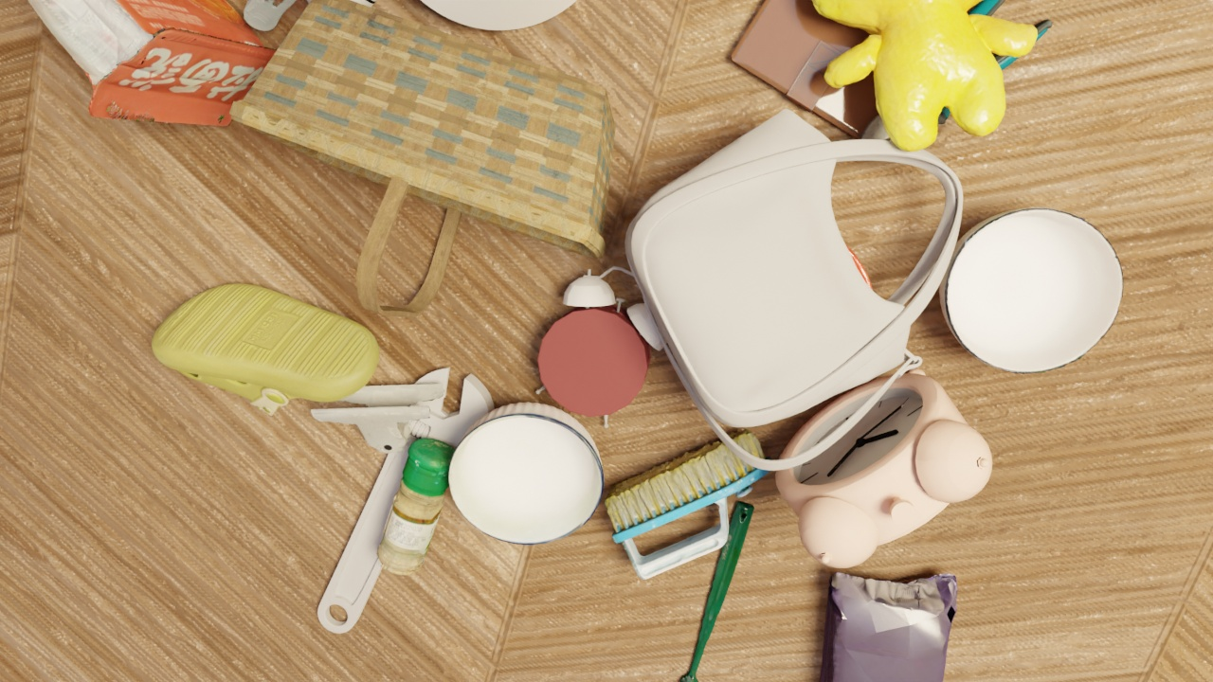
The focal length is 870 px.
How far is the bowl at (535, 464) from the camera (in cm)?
68.4
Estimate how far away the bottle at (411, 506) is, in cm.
70.4
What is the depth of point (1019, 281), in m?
0.58
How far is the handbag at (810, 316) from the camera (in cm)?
59.2
